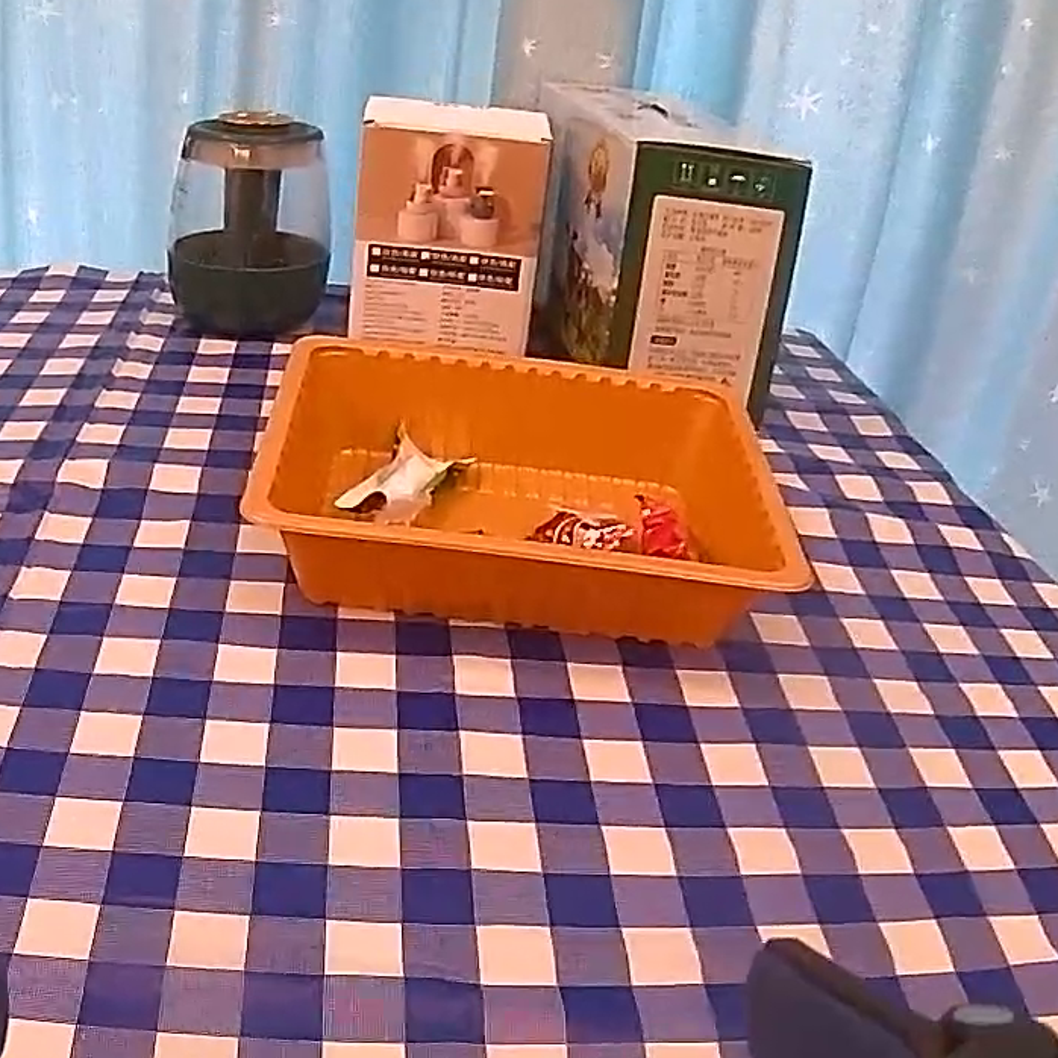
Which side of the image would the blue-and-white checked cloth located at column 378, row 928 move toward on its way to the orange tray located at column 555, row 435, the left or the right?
Right.
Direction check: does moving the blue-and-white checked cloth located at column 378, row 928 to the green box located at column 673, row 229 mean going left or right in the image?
Right.
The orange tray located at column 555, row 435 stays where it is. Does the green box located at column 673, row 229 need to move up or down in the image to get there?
Down.
